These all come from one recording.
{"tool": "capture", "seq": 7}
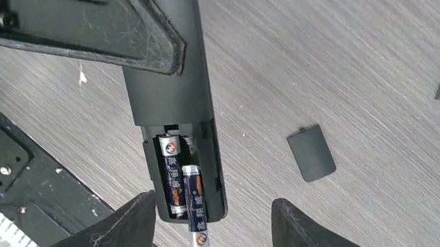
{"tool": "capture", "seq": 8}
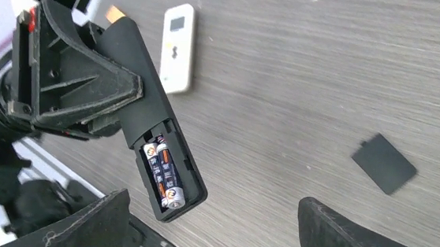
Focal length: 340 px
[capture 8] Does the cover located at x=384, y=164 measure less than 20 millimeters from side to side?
nope
